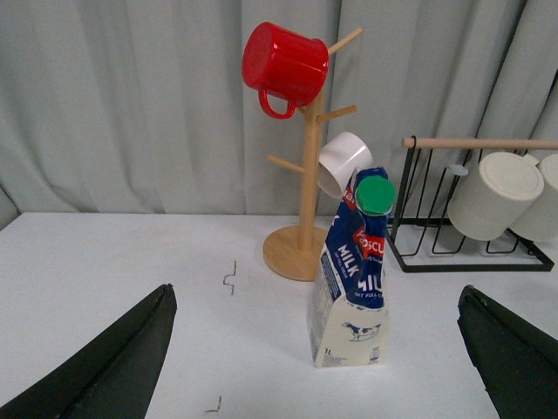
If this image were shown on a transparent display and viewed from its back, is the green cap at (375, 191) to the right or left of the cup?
left

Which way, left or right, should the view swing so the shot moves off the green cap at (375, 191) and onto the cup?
left

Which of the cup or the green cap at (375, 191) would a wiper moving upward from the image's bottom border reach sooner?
the green cap

